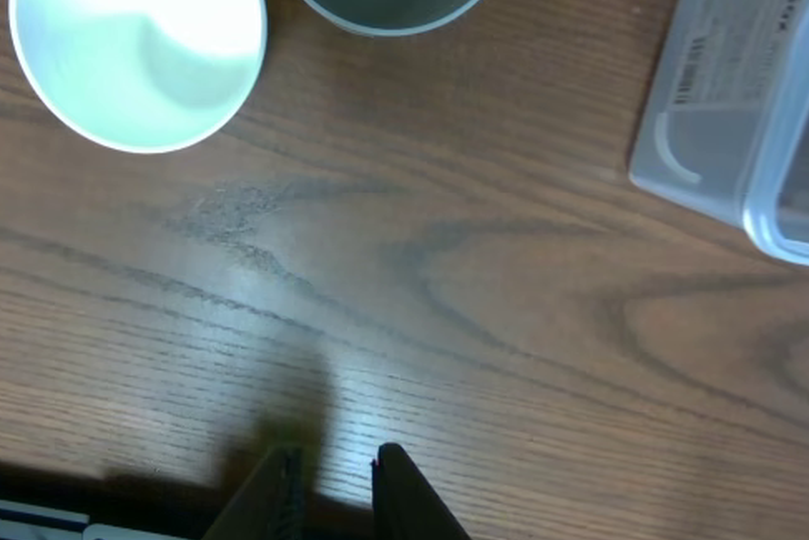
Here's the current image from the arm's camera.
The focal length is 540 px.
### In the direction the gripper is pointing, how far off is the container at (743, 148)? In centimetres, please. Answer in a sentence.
The forward offset of the container at (743, 148) from the gripper's fingertips along the tool axis is 10.8 centimetres.

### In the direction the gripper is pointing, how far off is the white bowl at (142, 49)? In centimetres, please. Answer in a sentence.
The forward offset of the white bowl at (142, 49) from the gripper's fingertips along the tool axis is 17.9 centimetres.

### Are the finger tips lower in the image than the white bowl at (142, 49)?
Yes.

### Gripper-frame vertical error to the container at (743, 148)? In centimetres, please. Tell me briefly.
The gripper should go 3.3 centimetres up.

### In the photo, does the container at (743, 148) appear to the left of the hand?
no

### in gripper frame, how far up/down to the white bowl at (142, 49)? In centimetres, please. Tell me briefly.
It's 6.0 centimetres up.

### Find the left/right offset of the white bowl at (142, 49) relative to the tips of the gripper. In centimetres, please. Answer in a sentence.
Relative to the jaws, the side-to-side position of the white bowl at (142, 49) is 7.8 centimetres left.

